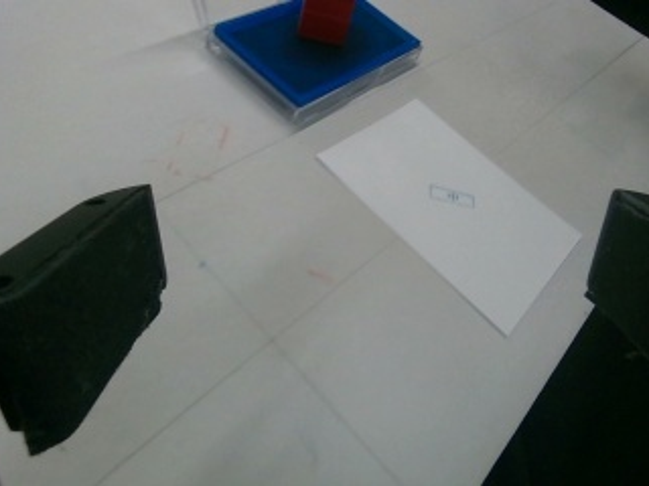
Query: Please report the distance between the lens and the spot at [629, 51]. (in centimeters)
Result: Approx. 45.1 cm
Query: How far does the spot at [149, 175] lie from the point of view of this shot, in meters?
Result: Approx. 0.233 m
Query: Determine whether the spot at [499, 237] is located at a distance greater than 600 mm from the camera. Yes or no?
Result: No
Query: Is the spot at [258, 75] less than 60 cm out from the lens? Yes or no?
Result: Yes
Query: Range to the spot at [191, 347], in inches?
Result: Approx. 7.5 in
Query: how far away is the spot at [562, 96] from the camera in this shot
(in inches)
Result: Approx. 14.6 in
